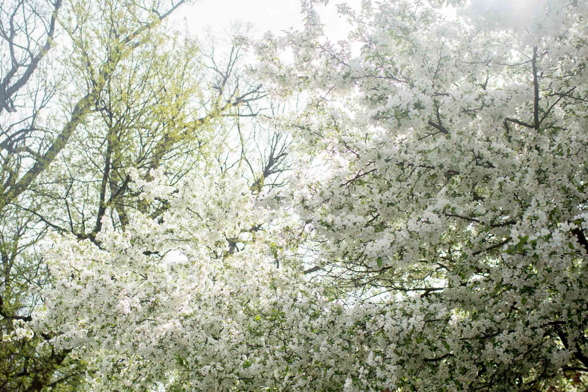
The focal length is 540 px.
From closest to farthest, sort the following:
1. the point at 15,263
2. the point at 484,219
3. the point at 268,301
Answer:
the point at 484,219, the point at 268,301, the point at 15,263

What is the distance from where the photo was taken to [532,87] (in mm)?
5741

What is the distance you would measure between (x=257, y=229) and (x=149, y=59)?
14.7 feet

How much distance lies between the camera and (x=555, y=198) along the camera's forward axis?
4.97 meters

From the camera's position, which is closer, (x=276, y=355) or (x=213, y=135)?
(x=276, y=355)

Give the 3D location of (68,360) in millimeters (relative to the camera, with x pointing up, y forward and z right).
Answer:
(-3217, 10184, -4429)

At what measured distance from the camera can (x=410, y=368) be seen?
5217mm

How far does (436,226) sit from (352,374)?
1792 millimetres

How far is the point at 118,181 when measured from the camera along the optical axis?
34.6ft

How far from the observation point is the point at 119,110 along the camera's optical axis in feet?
34.6

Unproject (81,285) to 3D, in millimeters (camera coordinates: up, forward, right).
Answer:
(-1226, 7181, -2921)

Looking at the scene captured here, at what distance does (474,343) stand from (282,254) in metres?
2.58

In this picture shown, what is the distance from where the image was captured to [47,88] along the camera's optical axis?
13.2 meters

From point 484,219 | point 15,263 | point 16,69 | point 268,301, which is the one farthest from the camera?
point 16,69

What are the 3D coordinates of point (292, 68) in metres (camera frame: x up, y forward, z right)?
(1.58, 6.72, -0.02)

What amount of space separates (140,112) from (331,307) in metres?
6.56

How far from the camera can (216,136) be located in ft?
38.7

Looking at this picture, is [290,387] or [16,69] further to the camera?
[16,69]

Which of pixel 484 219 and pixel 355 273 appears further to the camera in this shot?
pixel 355 273

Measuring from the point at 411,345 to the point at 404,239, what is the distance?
44.0 inches

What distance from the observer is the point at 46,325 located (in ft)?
26.0

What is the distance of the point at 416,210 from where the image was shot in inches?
225

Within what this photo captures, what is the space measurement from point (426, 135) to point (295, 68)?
1.96 metres
